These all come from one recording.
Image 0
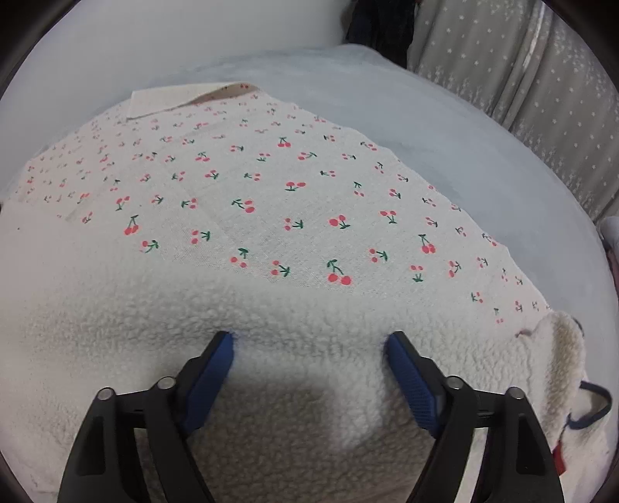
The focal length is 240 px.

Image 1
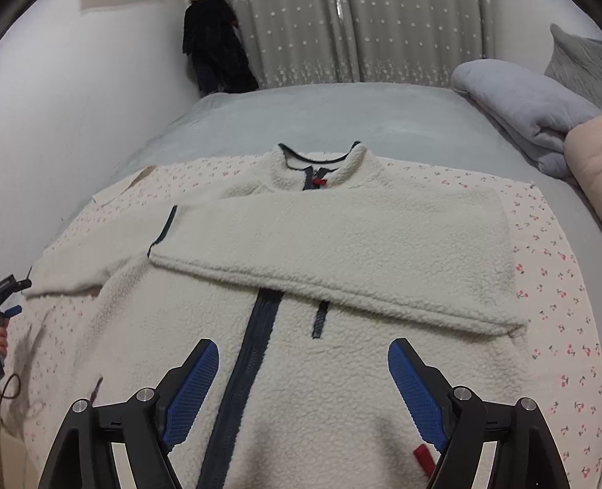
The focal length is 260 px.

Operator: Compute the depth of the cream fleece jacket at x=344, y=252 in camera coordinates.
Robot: 9.7 inches
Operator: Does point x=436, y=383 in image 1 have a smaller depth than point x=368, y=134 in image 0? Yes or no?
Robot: yes
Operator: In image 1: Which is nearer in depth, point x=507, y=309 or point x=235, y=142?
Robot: point x=507, y=309
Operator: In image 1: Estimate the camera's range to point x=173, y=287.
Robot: 10.5 inches
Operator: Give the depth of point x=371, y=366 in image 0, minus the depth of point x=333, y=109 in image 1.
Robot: -23.9 inches
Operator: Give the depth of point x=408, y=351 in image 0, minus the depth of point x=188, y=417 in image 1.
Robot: 0.9 inches
